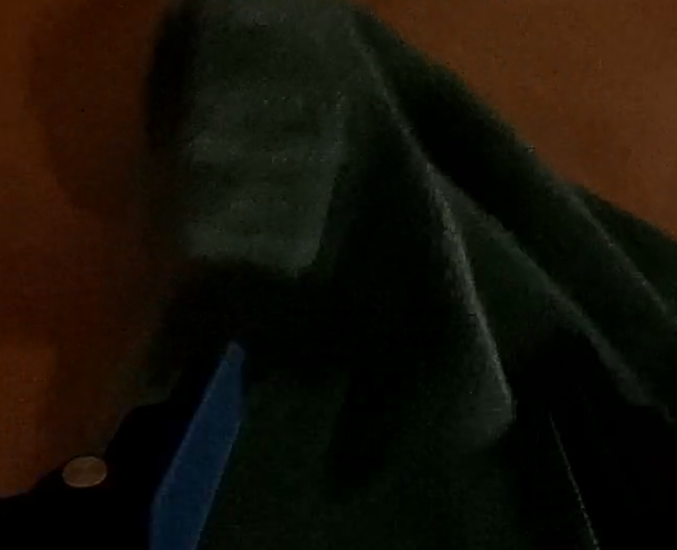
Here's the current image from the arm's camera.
Question: what is distance of point <74, 427> to the camera
Answer in cm.
Answer: 13.6

Question: At what distance from the camera does point <672, 352> appear in cm?
Answer: 13.9

Question: I want to know how far point <73, 40> is from the camera. Answer in cm.
Answer: 14.6

Question: Tell me how far into the scene point <346, 233> sits, measured from the camera. Answer in cm.
Answer: 14.6

Question: How far apart, point to point, are point <74, 427> and point <384, 225> in cm?
Answer: 8.5

Question: Depth estimate for point <621, 144>, please. Answer in cm.
Answer: 20.2

Question: So how far is point <672, 352> from point <346, 233> in cm?
Answer: 8.3

